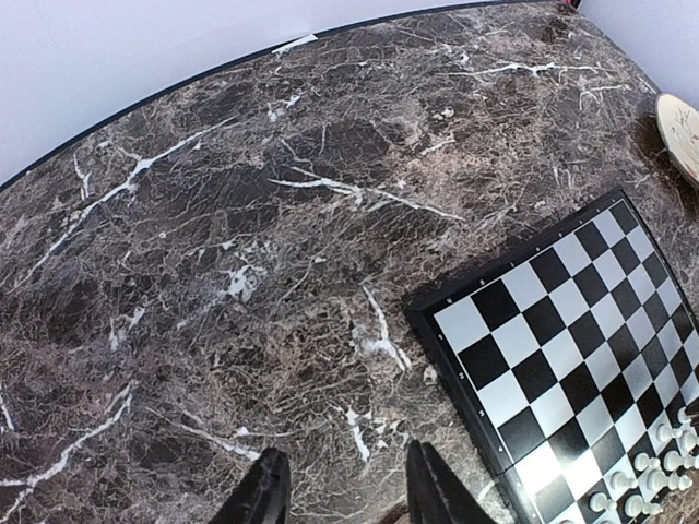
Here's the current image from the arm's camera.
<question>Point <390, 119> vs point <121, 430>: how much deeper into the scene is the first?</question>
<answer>I'd say 11.0 cm.</answer>
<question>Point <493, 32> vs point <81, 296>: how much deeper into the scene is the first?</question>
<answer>I'd say 14.7 cm.</answer>
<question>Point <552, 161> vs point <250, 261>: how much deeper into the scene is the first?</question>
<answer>I'd say 5.0 cm.</answer>
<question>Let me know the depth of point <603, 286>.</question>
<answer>27.4 cm from the camera.</answer>
